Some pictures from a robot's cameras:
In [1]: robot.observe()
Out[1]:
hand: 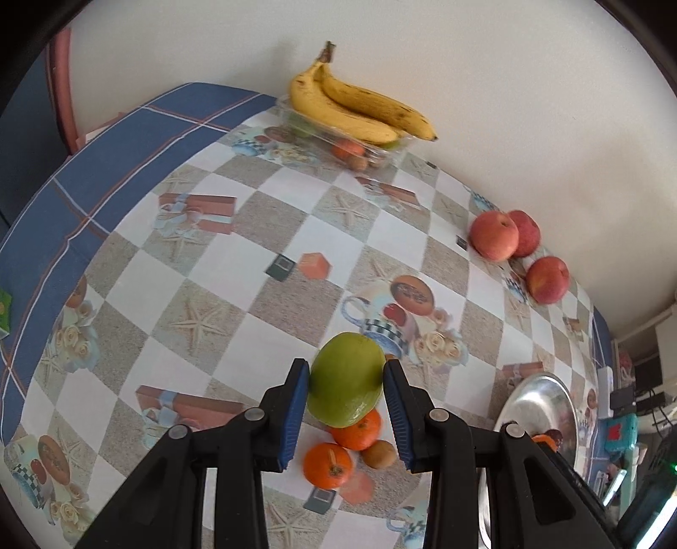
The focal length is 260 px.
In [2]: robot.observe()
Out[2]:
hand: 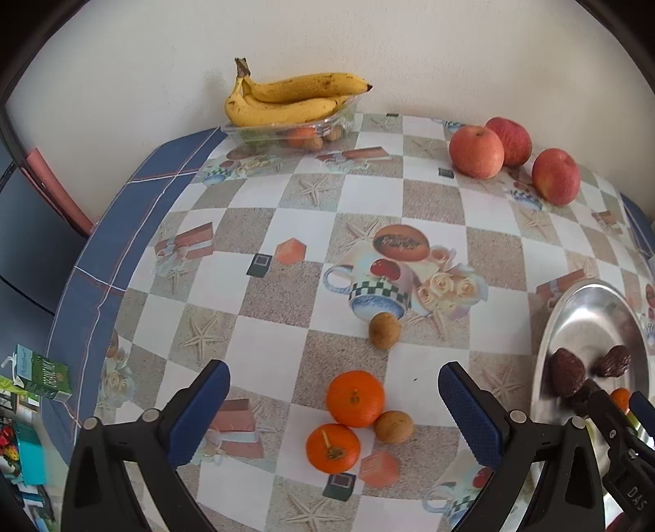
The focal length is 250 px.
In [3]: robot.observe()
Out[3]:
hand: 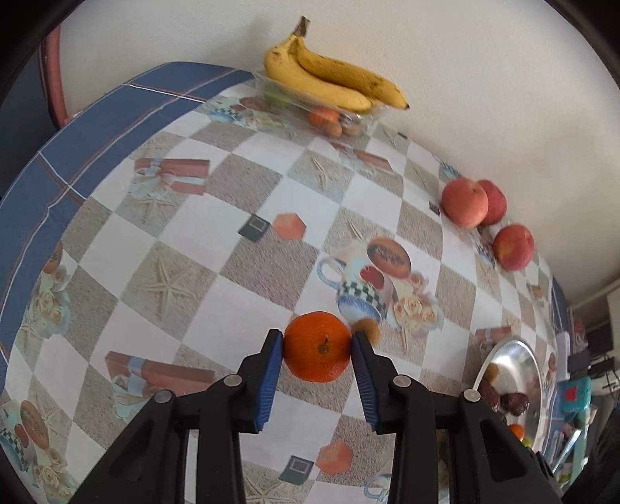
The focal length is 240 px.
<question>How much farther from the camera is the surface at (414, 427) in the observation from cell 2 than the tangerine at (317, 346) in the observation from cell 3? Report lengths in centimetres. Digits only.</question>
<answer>4.4</answer>
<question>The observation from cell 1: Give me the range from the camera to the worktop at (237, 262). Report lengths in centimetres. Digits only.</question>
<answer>22.1</answer>
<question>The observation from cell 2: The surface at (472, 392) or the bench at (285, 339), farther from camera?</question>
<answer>bench at (285, 339)</answer>
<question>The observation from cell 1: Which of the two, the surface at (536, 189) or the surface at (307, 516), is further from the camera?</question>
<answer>surface at (536, 189)</answer>
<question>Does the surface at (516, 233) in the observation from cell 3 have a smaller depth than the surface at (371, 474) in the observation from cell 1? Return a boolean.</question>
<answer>false</answer>
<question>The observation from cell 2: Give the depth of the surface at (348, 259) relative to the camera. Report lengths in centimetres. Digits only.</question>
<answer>22.6</answer>
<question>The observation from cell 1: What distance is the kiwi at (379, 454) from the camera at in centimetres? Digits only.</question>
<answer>16.9</answer>
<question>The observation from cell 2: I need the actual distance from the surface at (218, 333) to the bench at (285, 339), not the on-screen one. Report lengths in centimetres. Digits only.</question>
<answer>6.5</answer>
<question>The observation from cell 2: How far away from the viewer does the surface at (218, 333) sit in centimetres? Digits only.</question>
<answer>20.8</answer>
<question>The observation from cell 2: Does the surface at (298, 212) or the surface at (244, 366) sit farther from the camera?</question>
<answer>surface at (298, 212)</answer>
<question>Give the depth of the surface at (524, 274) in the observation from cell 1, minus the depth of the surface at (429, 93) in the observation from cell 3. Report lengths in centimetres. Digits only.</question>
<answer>7.9</answer>
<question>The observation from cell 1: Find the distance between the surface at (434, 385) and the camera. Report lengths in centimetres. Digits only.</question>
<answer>23.0</answer>
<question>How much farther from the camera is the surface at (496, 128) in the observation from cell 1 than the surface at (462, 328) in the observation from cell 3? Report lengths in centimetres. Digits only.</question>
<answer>7.1</answer>
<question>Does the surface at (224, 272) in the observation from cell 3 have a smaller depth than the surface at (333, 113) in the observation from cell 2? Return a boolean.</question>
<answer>true</answer>
